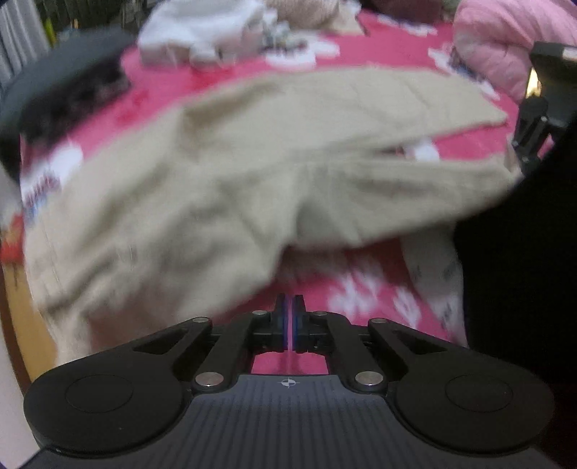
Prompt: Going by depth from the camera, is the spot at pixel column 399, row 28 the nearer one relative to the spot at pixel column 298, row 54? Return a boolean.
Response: False

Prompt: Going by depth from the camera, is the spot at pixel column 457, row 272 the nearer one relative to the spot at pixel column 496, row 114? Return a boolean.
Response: True

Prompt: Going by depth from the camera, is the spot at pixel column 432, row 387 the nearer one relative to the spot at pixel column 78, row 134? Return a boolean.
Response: True

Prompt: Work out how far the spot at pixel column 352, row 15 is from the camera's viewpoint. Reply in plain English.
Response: It's 54.7 cm away.

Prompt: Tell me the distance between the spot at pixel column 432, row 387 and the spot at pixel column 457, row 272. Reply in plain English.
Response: That's roughly 22.0 cm.

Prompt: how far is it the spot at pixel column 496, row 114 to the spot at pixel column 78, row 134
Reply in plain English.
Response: I get 81.4 cm.

